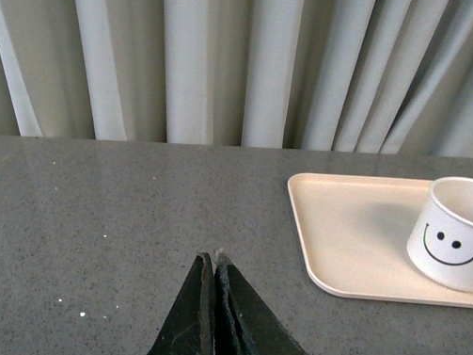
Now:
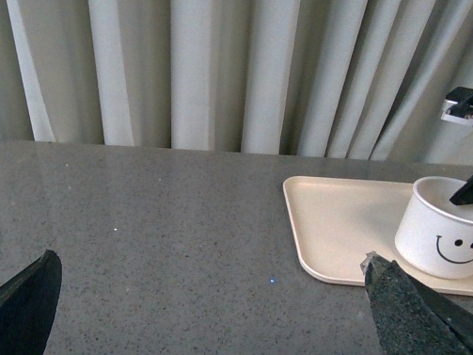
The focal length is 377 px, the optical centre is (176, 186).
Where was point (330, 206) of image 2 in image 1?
[339, 207]
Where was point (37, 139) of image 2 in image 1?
[22, 134]
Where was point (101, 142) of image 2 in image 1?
[91, 136]
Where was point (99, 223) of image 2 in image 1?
[87, 229]
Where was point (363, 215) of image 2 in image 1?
[375, 216]
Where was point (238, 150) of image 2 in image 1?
[238, 143]
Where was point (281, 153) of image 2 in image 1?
[285, 146]
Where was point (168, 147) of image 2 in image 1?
[163, 141]
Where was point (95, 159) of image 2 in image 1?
[85, 156]
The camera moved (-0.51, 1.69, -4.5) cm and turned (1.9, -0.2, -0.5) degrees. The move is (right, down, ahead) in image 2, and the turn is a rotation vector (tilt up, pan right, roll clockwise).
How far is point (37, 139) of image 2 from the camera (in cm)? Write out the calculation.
Match in image 1: (22, 134)
Lens distortion: small
With the camera's turn undone = (22, 134) rotated by (-1.9, 0.2, 0.5) degrees = (25, 145)
Shift in x = 25 - 37 = -12 px
Pixels from centre = 25 - 176 = -151 px
Depth = (focal length * move right - pixels from centre * move ahead) / shift = (377 * (-0.51) - (-151) * (-4.5)) / (-12) = (-192.27 - 679.5) / (-12) = -871.77 / (-12) = 72.6 cm
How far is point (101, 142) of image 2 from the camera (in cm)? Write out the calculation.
Match in image 1: (91, 136)
Lens distortion: small
With the camera's turn undone = (91, 136) rotated by (-1.9, 0.2, 0.5) degrees = (93, 148)
Shift in x = 93 - 101 = -8 px, too small to triangulate
Depth by eye ≈ 75.0 cm
